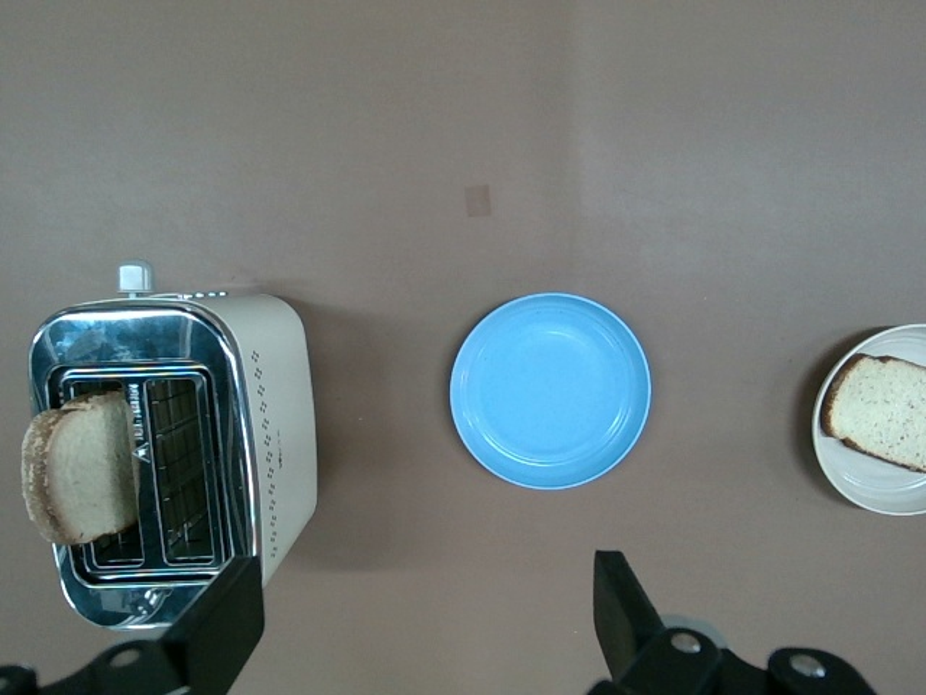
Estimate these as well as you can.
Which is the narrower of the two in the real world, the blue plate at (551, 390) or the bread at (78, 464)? The bread.
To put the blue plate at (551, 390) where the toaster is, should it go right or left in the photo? Left.
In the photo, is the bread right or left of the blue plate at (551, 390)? Left.
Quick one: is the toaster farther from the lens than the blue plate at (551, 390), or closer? Closer.
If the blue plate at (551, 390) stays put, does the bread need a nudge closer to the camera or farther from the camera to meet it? Farther.
